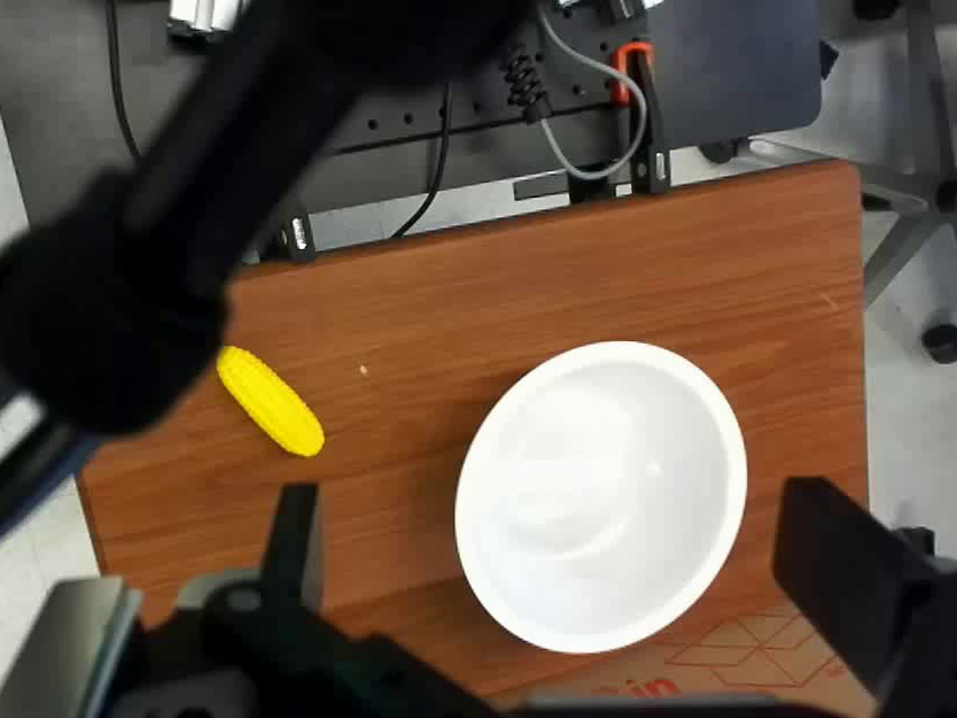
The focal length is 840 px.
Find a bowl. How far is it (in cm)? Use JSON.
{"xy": [591, 506], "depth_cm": 60.7}
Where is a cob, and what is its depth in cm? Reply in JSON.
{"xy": [271, 401], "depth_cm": 53.8}
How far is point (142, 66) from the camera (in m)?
0.537
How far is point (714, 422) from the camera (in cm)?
55.1
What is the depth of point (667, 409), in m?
0.568
